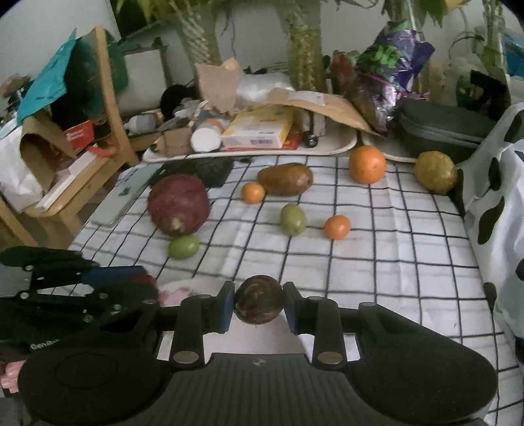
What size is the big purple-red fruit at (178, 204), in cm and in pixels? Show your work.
Physical span ≈ 7.2 cm
Edge pixels: (170, 175), (186, 234)
Span in pixels = sqrt((186 - 170)^2 + (234 - 175)^2) = 61 px
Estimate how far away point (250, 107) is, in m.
0.45
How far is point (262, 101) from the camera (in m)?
0.44
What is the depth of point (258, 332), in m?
0.19
